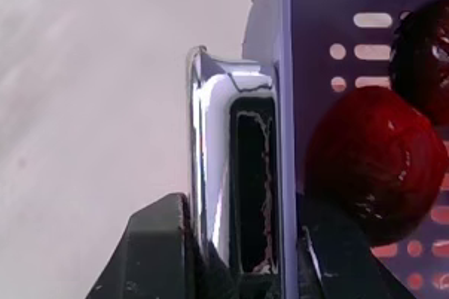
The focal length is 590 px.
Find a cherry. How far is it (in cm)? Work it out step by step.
Pixel: (378, 161)
Edges: (322, 121), (430, 204)
Apparent size = √((430 − 322)² + (204 − 121)²) = 136 px
Physical size ≈ 2.7 cm
Depth = focal length × physical size ÷ apparent size = 590 × 2.7 ÷ 136 = 11.7 cm
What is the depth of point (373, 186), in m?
0.111
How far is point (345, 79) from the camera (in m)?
0.123
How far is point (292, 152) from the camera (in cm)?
7.3
